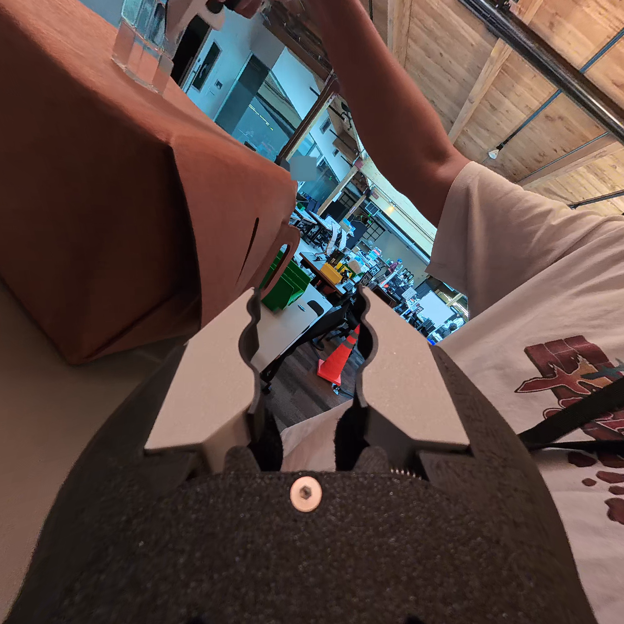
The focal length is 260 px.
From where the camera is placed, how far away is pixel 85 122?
7.60 inches

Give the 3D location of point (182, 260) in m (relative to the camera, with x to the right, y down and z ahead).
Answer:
(-0.137, -0.054, 0.276)

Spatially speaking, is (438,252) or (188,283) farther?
(438,252)

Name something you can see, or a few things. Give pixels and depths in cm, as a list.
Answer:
- orange traffic cone (339, 354): 281.0 cm

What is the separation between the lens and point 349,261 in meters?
4.49

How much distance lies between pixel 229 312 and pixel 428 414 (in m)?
0.08

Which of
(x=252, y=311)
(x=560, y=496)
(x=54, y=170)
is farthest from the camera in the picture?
(x=54, y=170)

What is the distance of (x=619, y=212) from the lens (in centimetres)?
301.8

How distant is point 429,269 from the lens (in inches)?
17.18

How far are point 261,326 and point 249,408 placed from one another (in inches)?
23.78

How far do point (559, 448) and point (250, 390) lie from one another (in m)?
0.26

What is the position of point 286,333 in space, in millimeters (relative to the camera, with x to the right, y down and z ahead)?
(-71, 59, 728)

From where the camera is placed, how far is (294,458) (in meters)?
0.39

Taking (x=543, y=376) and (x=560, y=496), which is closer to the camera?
(x=560, y=496)

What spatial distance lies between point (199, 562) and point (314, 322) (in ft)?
5.44

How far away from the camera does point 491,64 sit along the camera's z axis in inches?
94.26

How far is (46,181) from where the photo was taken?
0.23 metres

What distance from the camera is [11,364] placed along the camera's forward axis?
0.27 meters
